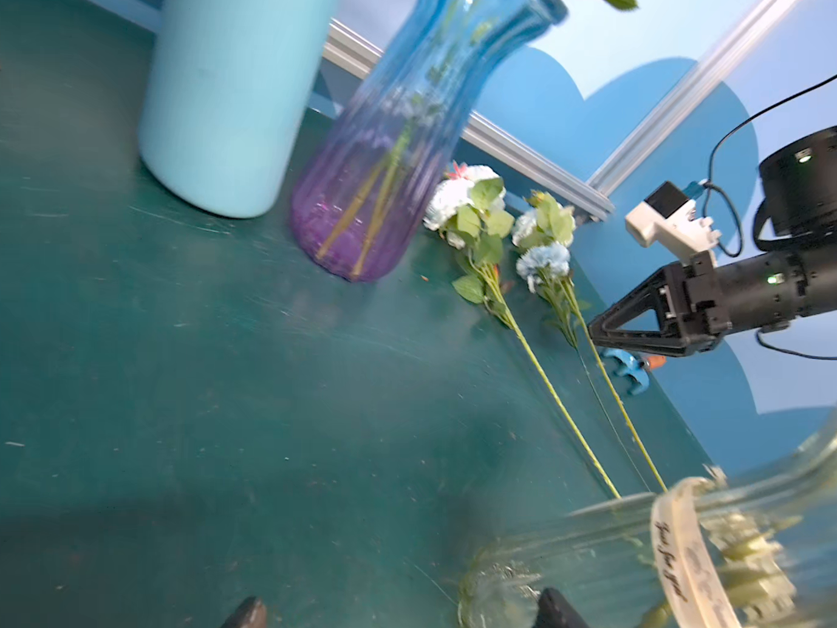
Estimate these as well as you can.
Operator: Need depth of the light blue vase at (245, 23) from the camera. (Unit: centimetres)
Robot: 22cm
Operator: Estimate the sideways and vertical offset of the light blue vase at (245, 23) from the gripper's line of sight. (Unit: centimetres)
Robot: Left by 8cm; up by 14cm
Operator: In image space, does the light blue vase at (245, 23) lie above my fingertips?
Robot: Yes
